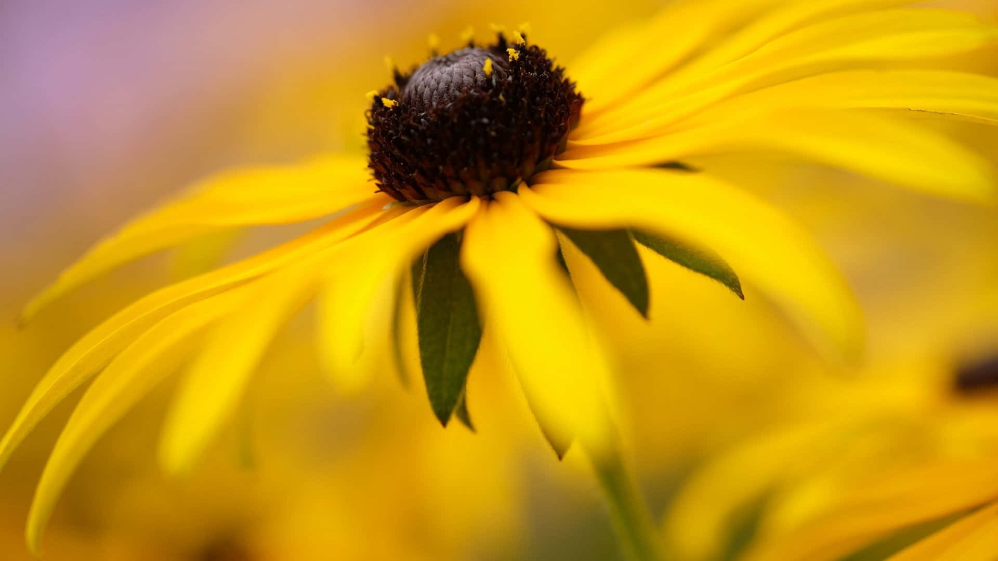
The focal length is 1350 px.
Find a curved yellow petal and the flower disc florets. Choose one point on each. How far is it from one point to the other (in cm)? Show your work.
Curved yellow petal: at (222, 213), depth ~ 10.5 cm
Flower disc florets: at (469, 122), depth ~ 9.9 cm
Offset across the image ~ 2.0 cm
Depth offset = 10.5 - 9.9 = 0.6 cm
Total distance = sqrt(offset across the image**2 + depth offset**2) = sqrt(2.0**2 + 0.6**2) = 2.1 cm
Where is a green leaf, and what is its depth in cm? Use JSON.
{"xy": [445, 328], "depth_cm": 8.6}
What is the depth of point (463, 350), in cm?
8.5
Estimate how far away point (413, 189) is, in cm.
9.9
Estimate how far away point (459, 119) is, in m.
0.10
